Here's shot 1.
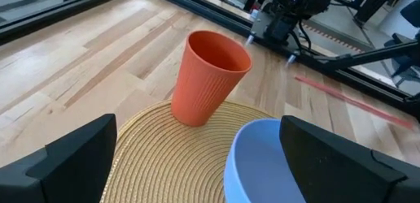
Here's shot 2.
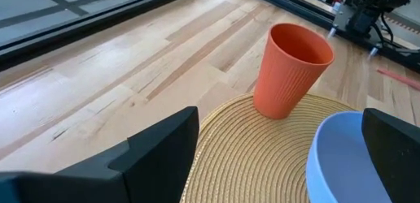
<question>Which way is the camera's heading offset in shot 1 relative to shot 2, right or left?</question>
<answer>right</answer>
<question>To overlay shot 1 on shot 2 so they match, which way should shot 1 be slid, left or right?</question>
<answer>right</answer>
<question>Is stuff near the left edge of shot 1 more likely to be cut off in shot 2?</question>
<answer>no</answer>
